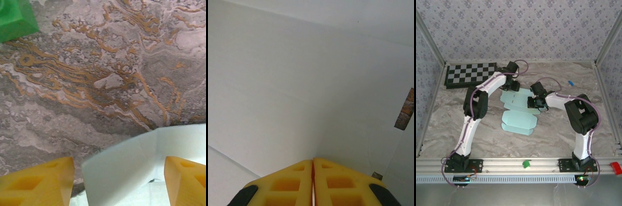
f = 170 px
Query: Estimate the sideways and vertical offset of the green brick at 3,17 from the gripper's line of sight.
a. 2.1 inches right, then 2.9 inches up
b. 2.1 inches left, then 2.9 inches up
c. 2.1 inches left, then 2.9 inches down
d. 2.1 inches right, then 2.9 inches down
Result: b.
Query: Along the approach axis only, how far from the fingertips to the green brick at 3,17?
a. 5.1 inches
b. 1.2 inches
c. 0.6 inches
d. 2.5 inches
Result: c.
